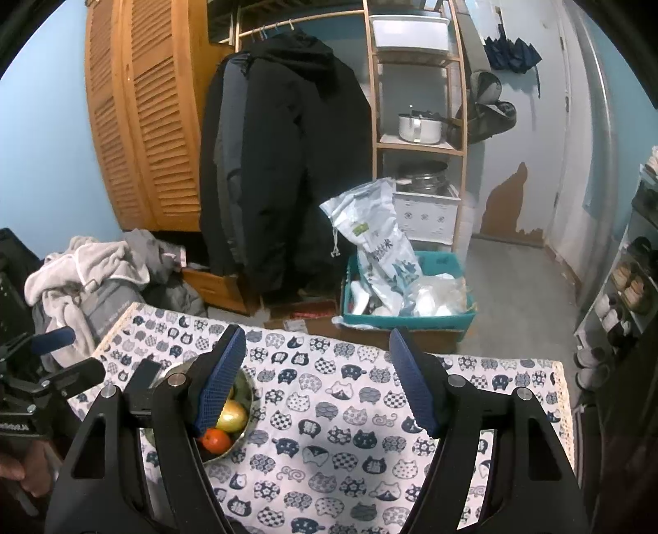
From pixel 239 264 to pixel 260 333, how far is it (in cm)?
32.1

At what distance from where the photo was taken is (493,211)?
135.3 centimetres

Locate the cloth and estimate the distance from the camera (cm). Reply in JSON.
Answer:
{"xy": [349, 410], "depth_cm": 39.1}

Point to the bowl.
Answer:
(247,392)

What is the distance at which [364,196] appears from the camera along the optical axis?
0.62 meters

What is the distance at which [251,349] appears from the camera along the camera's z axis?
0.52 metres

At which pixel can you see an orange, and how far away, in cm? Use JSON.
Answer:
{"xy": [216, 440], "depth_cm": 30.8}

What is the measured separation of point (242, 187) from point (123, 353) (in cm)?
55.6

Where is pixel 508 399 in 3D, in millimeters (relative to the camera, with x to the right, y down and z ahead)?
(68, 47, 62)

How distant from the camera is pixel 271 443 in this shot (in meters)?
0.33

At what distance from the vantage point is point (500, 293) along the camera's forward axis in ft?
3.44

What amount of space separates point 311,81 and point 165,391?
76.5cm

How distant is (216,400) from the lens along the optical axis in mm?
77

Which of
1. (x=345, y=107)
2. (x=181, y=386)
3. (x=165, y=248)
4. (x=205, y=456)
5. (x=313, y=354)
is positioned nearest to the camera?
(x=181, y=386)

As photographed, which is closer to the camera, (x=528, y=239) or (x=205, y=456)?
(x=205, y=456)

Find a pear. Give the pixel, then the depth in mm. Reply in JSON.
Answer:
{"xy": [232, 415], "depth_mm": 346}

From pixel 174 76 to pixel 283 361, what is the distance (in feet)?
2.87

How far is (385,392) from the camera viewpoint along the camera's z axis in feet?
1.35

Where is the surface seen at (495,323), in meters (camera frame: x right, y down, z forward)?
(0.788, 0.256, 0.908)

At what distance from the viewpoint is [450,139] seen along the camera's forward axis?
71.5 centimetres

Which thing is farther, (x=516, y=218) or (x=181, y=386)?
(x=516, y=218)
